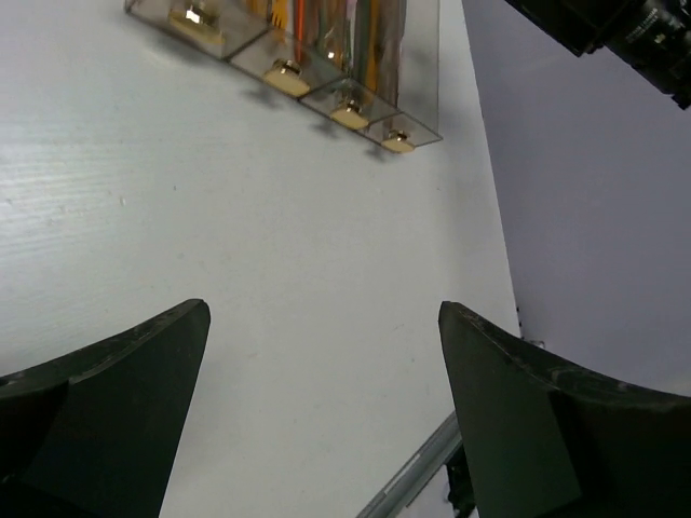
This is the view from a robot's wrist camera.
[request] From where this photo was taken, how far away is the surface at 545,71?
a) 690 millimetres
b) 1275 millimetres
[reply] a
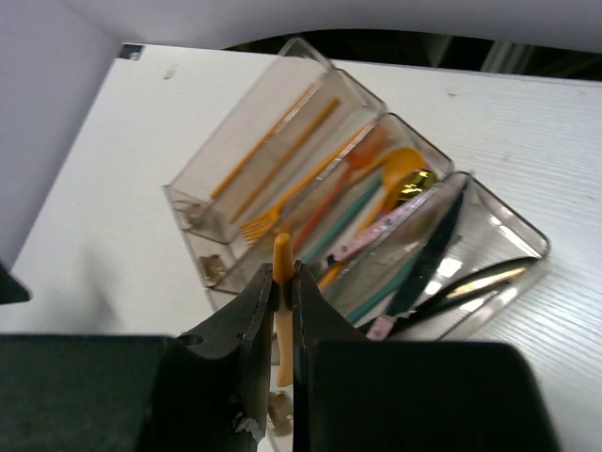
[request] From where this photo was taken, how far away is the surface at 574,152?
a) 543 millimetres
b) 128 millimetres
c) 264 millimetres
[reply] c
